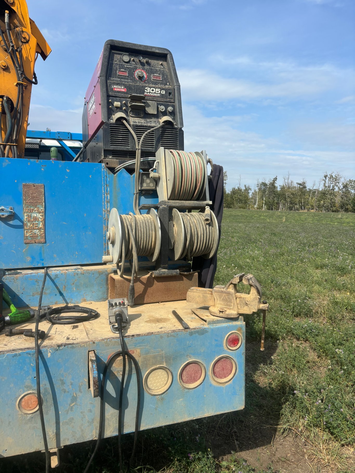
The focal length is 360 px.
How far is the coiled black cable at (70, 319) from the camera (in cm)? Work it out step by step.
Edges: (45, 317), (97, 311)
Real span parallel to the image plane ≈ 36.0 cm
Apparent span = √((97 − 45)² + (317 − 311)²) = 52 px
Depth = focal length × real span ÷ apparent span = 360 × 36.0 ÷ 52 = 249.2 cm
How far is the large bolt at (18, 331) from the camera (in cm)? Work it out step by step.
Edges: (5, 331), (32, 331)
Real span parallel to the image plane ≈ 16.7 cm
Apparent span = 32 − 5 = 27 px
Depth = focal length × real span ÷ apparent span = 360 × 16.7 ÷ 27 = 222.7 cm
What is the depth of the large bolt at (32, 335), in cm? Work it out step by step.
Edges: (24, 332), (45, 335)
Real span parallel to the image plane ≈ 12.8 cm
Apparent span = √((45 − 24)² + (335 − 332)²) = 21 px
Depth = focal length × real span ÷ apparent span = 360 × 12.8 ÷ 21 = 219.4 cm
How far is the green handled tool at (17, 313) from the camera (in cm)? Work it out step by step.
Edges: (6, 291), (6, 323)
Real span parallel to the image plane ≈ 21.7 cm
Apparent span = 323 − 291 = 32 px
Depth = focal length × real span ÷ apparent span = 360 × 21.7 ÷ 32 = 244.1 cm
